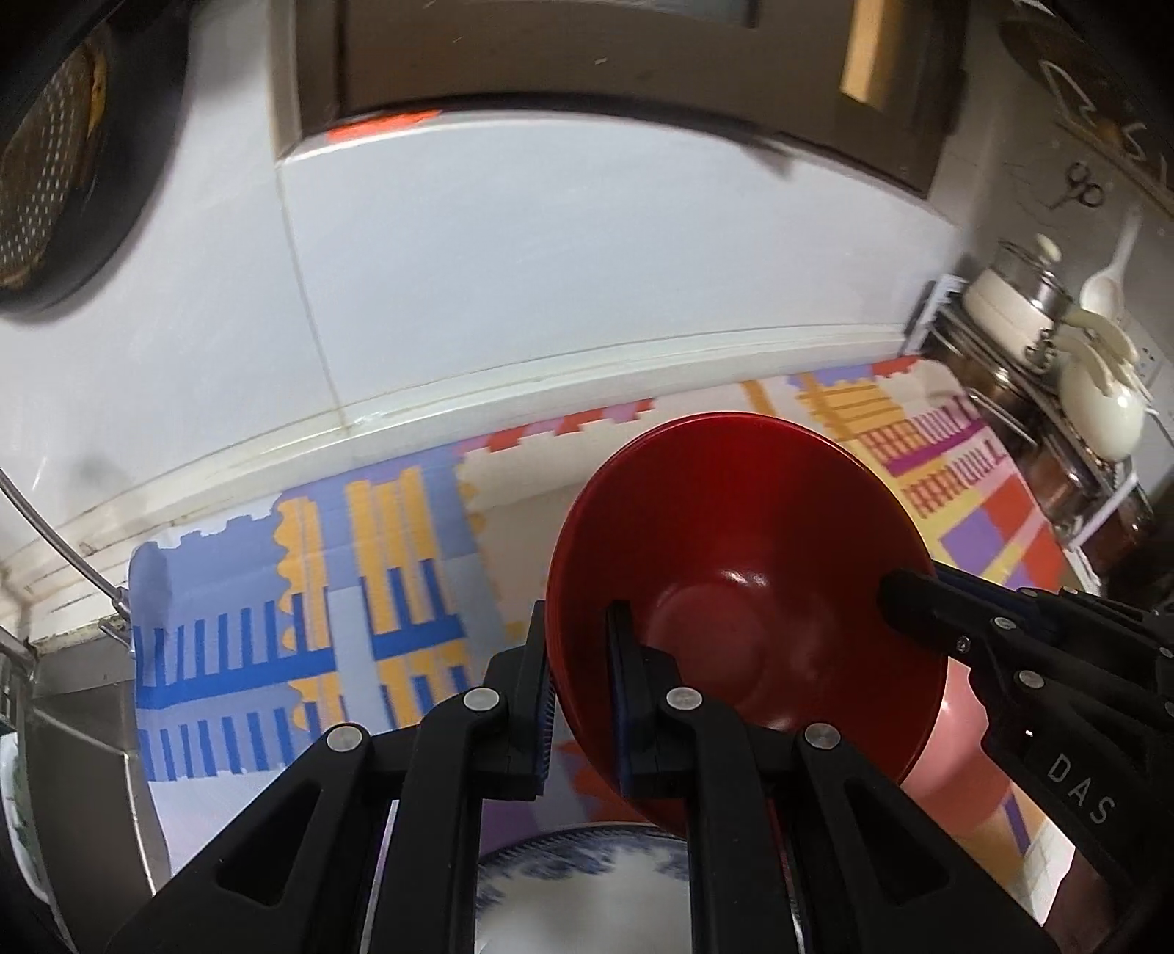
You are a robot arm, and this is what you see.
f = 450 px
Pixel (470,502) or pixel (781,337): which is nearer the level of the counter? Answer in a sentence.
Of pixel (470,502) and pixel (781,337), pixel (470,502) is lower.

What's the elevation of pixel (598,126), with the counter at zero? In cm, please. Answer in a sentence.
Pixel (598,126) is 22.6 centimetres above the counter.

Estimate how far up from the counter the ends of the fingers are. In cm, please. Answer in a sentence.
To bring its tips level with the counter, the hand must descend 13.3 centimetres.

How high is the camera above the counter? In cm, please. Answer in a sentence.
The lens's height over the counter is 25.9 centimetres.

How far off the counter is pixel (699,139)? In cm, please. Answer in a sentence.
Relative to the counter, the height of pixel (699,139) is 22.5 centimetres.

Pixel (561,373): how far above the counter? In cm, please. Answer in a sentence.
Measured up from the counter, pixel (561,373) is at 3.4 centimetres.

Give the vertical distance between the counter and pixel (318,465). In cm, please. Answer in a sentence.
Measured up from the counter, pixel (318,465) is at 2.0 centimetres.

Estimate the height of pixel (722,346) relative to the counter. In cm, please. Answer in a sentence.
Measured up from the counter, pixel (722,346) is at 3.8 centimetres.

